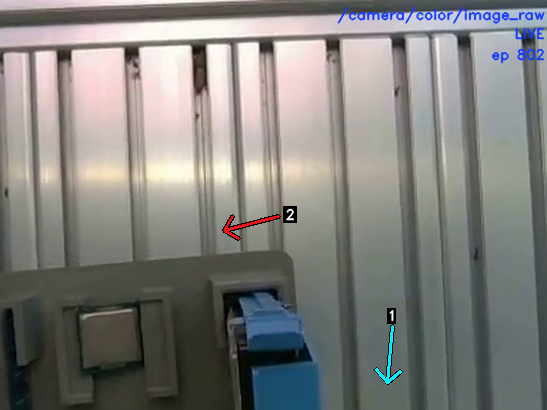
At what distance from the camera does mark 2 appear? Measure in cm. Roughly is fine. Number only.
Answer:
33
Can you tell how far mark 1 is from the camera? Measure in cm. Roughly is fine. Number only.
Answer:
34
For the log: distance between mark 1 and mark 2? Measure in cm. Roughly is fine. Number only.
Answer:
13
